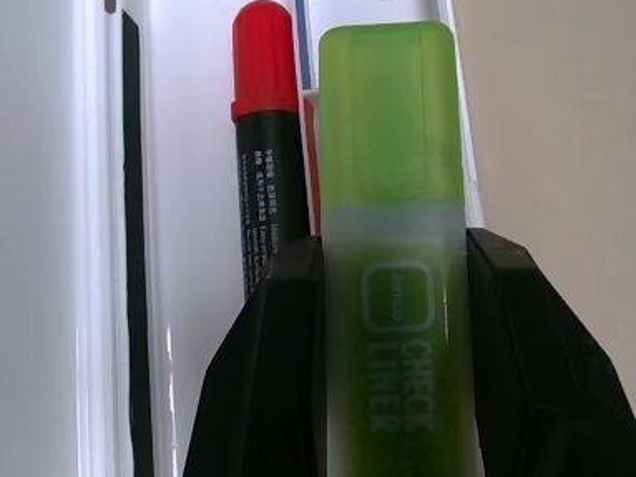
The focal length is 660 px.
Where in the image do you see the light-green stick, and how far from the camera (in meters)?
(386, 211), 0.107 meters

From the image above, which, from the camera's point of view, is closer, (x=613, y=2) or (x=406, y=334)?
(x=406, y=334)

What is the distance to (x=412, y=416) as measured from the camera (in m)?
0.100

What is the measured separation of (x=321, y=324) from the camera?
3.88 inches

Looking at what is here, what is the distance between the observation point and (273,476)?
0.070 m

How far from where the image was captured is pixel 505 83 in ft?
0.546

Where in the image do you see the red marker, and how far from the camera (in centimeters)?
(266, 147), 16.0 centimeters

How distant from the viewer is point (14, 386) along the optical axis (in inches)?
5.56

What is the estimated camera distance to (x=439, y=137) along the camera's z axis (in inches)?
4.29

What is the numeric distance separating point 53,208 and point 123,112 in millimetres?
34

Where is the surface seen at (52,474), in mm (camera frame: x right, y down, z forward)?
(-58, 52, 146)

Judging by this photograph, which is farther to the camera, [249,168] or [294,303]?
[249,168]

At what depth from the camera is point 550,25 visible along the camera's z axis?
0.548 feet

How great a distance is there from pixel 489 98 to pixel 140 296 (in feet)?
0.338

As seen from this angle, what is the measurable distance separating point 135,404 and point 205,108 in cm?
7.9

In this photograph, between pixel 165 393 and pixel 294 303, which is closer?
pixel 294 303

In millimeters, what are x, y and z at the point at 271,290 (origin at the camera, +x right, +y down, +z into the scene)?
(-7, 8, 97)

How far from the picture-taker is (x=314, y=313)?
0.307ft

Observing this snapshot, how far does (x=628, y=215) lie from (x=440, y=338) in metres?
0.079
